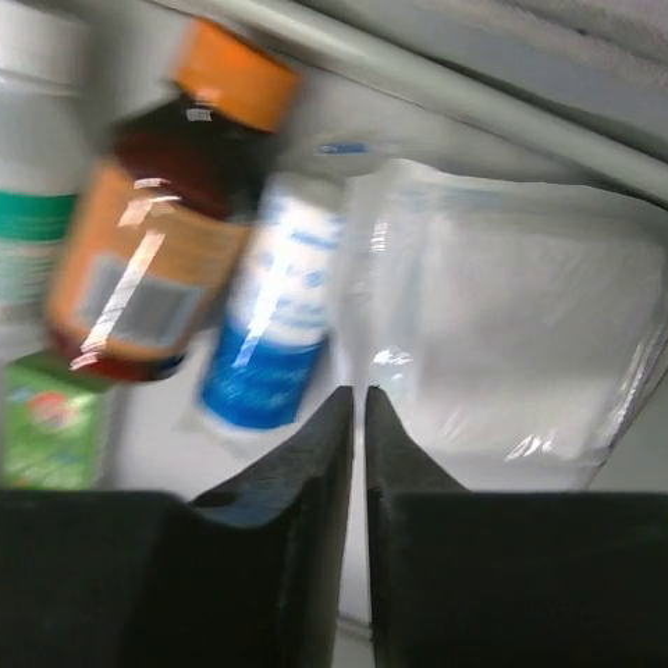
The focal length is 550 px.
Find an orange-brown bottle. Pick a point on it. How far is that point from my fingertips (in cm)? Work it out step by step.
Where the fingertips would meet: pixel (360, 399), depth ~ 14.9 cm
Orange-brown bottle: pixel (166, 212), depth ~ 13.7 cm
Forward = object depth - fingertip depth = 13.7 - 14.9 = -1.2 cm
Right of the fingertips ~ -4.9 cm
Down from the fingertips ~ -4.9 cm
Straight-line distance = sqrt(forward**2 + right**2 + down**2) = sqrt((-1.2)**2 + (-4.9)**2 + (-4.9)**2) = 7.0 cm
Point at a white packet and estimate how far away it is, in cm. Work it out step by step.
Position in the image: (525, 298)
Opposite edges: (371, 313), (655, 354)
Apparent size = sqrt((655 - 371)**2 + (354 - 313)**2) = 287 px
Real size ~ 8.9 cm
Distance from the camera = focal length * real size / apparent size = 550 * 8.9 / 287 = 17.1 cm
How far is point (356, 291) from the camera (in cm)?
16.5
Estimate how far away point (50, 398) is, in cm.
19.2
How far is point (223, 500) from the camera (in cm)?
7.2
